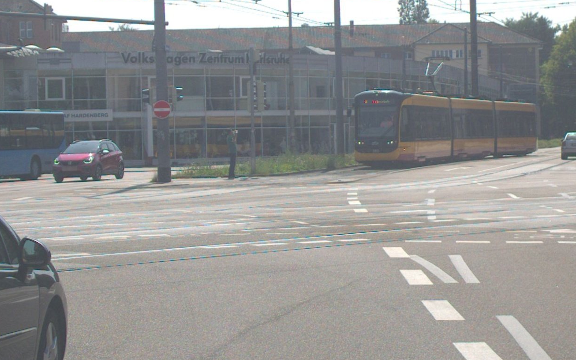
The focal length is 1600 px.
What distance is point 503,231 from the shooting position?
78.7 feet

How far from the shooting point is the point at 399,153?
226 ft

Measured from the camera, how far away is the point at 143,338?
12.6 m

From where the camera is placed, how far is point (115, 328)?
13.2 m

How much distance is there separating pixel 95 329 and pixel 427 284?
184 inches

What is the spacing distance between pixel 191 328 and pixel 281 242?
8861 millimetres

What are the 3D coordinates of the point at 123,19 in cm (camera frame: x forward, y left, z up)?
(5405, 555, 539)

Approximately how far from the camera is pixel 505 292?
16154 mm

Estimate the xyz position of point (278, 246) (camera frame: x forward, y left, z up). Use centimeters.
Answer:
(2156, 13, -88)

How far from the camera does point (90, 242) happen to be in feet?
76.1

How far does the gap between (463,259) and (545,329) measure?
5.87 metres

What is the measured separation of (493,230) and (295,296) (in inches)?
346

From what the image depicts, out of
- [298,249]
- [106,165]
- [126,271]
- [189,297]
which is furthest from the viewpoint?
[106,165]

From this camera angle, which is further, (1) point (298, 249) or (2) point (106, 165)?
(2) point (106, 165)

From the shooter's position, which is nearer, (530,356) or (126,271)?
(530,356)

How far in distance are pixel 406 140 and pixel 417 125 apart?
3.59 ft

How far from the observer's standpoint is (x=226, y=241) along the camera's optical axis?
22.7m

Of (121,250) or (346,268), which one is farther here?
(121,250)

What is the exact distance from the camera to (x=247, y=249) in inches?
815

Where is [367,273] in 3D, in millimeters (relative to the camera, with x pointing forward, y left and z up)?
(17768, -878, -1034)

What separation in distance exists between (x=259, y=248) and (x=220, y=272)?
10.9 ft

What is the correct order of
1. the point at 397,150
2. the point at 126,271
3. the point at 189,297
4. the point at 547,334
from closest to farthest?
the point at 547,334, the point at 189,297, the point at 126,271, the point at 397,150

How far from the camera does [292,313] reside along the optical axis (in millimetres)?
14254
